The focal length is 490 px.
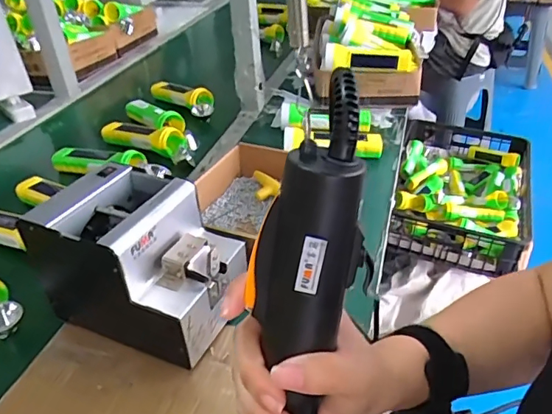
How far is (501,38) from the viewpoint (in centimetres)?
167.9

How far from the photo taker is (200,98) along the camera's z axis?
1.008 meters

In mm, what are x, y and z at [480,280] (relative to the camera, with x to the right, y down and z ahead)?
(540, 193, 1252)

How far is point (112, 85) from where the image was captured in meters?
1.304

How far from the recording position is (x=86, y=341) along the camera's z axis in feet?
1.781

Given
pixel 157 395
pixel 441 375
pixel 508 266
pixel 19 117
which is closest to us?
pixel 441 375

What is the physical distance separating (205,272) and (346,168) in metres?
0.316

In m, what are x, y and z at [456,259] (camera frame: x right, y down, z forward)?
(0.471, 0.137, 1.241)

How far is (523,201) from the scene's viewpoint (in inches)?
50.83

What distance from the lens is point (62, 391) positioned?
49.4 centimetres

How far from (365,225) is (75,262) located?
433 mm

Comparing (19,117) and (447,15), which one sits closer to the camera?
(19,117)

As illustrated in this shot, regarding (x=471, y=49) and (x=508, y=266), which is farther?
(x=471, y=49)

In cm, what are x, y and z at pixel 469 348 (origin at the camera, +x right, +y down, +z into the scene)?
(15.6, 11.4, 38.3)

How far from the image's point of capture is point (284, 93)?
1.030 meters

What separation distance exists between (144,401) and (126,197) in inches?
8.57

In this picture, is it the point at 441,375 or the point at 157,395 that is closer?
the point at 441,375

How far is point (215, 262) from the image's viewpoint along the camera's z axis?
511 mm

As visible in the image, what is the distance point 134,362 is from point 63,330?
102 mm

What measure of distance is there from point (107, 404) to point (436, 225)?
931 millimetres

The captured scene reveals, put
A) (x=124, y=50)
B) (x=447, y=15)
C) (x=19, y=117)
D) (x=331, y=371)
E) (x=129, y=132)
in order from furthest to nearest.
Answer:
(x=447, y=15) → (x=124, y=50) → (x=19, y=117) → (x=129, y=132) → (x=331, y=371)

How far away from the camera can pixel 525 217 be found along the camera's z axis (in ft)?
4.176

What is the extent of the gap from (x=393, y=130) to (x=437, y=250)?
0.471 metres
